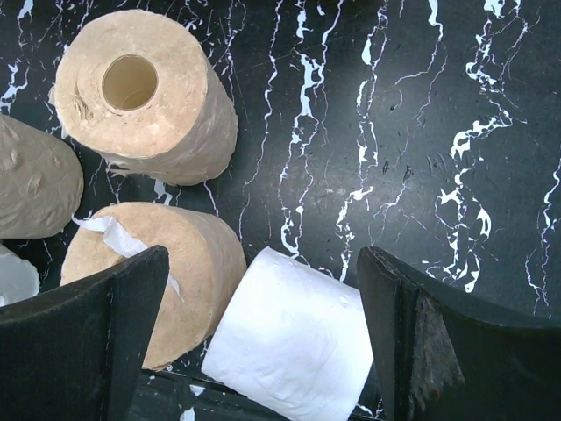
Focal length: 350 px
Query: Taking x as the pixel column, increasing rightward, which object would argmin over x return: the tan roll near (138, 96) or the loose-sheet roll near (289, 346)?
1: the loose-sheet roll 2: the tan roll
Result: 2
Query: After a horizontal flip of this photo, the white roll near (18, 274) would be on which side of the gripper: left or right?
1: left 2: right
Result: 2
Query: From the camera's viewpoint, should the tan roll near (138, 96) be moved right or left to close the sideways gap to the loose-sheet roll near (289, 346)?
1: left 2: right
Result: 2
